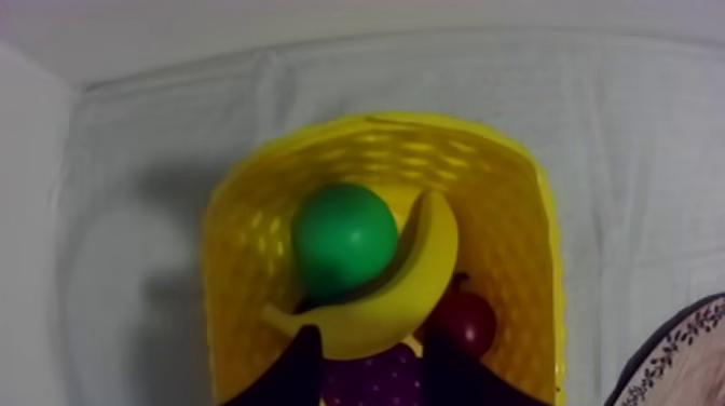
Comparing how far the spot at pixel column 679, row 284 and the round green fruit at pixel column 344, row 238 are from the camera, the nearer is the round green fruit at pixel column 344, row 238.
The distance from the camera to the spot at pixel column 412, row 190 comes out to 29.4 cm.
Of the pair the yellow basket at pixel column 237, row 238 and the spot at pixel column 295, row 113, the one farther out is the spot at pixel column 295, row 113.
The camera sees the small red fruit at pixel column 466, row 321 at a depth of 25.8 cm.
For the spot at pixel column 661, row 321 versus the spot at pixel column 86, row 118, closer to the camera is the spot at pixel column 661, row 321.
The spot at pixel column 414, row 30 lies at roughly 35.3 cm from the camera.
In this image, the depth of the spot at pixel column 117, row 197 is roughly 36.2 cm.
